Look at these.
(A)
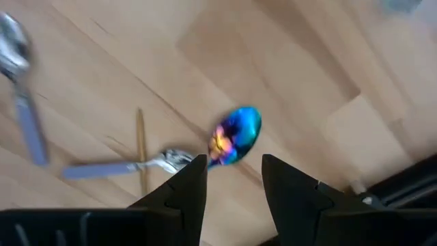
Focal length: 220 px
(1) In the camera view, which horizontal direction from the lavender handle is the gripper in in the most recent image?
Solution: right
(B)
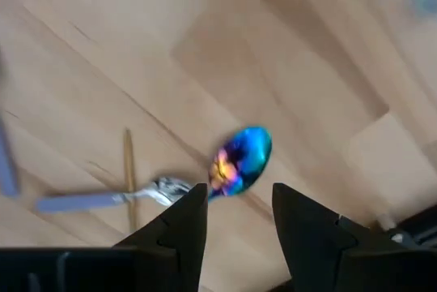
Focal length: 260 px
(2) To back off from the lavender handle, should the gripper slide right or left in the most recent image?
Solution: right
